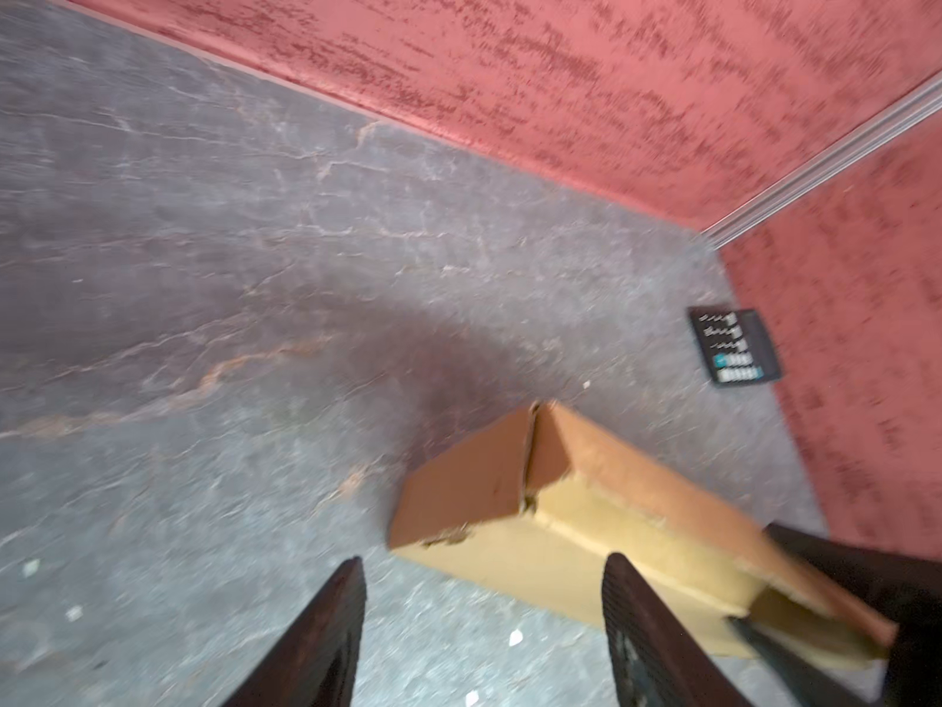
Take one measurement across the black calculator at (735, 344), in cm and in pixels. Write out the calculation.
True span ≈ 12.1 cm
Endpoints: (722, 307), (749, 384)
Apparent span = √((749 - 722)² + (384 - 307)²) = 82 px
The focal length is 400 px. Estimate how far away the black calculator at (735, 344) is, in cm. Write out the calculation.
Distance = focal length · true span / apparent span = 400 · 12.1 / 82 = 59.0 cm
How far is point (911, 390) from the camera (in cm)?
59.2
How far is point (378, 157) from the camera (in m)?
0.410
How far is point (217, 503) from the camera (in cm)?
24.2
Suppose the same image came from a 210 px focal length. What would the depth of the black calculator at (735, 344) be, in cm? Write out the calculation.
Distance = focal length · true span / apparent span = 210 · 12.1 / 82 = 31.0 cm
